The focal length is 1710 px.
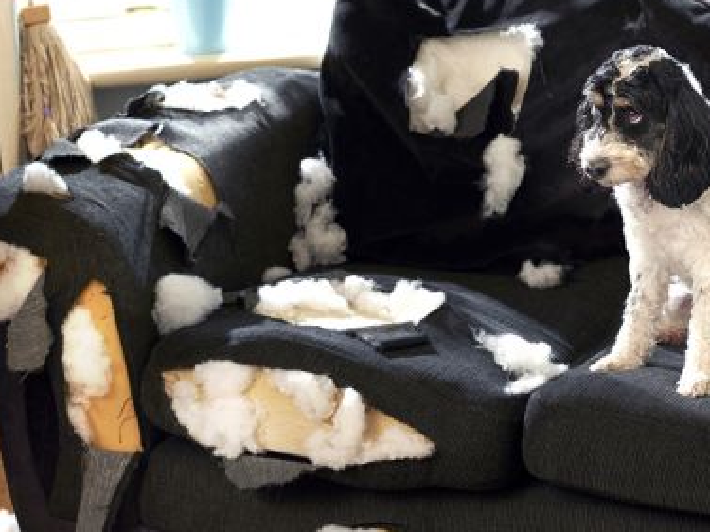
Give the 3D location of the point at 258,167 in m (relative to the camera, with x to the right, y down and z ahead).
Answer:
(-0.17, -0.18, 3.05)

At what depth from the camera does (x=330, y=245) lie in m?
3.11

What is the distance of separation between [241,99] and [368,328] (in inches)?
25.1

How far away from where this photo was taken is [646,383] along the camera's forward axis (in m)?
2.53

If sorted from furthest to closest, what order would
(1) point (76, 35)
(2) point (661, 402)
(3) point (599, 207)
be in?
(1) point (76, 35), (3) point (599, 207), (2) point (661, 402)

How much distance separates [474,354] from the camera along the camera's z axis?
2.65 meters

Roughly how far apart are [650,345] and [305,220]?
2.48 feet

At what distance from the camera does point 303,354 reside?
8.50 feet

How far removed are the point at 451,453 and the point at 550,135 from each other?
75 cm

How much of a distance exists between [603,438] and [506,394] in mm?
167

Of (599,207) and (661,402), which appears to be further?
(599,207)

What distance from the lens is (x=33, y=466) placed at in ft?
9.14

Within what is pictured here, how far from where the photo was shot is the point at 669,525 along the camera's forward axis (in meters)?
2.47

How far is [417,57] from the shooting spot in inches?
122

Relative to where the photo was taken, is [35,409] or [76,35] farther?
[76,35]

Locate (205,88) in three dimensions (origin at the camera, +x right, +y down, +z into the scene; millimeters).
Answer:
(-274, -326, 3141)

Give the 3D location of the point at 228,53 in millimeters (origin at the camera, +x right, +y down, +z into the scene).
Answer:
(-269, -450, 3628)

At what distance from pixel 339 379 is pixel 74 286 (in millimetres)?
434

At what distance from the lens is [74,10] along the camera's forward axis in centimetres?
375

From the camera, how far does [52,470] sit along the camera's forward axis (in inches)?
110

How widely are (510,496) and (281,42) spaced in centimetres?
151

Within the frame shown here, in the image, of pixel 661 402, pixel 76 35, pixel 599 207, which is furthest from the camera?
pixel 76 35

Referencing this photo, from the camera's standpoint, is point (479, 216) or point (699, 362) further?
point (479, 216)
